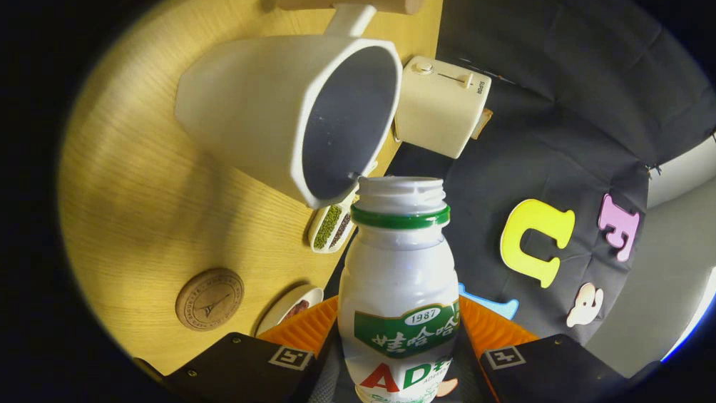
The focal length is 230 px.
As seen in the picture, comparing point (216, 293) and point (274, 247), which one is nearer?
point (216, 293)

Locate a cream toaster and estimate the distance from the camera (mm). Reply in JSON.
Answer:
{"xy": [442, 105], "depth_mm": 333}

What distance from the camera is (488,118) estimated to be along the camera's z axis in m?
0.375

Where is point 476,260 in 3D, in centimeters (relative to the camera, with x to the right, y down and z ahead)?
(36.3, 21.6, 64.3)

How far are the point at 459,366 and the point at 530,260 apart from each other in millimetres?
765

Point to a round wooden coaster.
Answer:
[210,299]

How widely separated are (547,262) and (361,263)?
2.809 ft

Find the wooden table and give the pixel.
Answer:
[146, 187]

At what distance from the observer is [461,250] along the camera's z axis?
2.150 feet

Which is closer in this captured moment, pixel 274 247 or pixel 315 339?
pixel 315 339

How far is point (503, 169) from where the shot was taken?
0.678m

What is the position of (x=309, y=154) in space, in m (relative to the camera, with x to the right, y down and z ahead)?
(-0.023, -0.025, 0.106)

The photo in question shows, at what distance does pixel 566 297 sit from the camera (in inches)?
21.82

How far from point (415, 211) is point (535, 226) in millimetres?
803

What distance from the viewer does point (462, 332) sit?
87mm

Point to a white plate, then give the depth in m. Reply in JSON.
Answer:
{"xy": [289, 307], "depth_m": 0.290}

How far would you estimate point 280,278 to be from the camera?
30.9 centimetres

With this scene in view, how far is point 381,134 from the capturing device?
4.61 inches

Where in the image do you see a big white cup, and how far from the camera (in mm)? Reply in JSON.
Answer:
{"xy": [296, 113], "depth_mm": 57}

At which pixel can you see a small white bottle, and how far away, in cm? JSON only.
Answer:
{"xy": [399, 294], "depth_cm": 8.0}

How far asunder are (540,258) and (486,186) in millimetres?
364

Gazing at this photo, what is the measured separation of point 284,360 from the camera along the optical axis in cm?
6.4

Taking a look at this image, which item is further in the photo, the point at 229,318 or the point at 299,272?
the point at 299,272
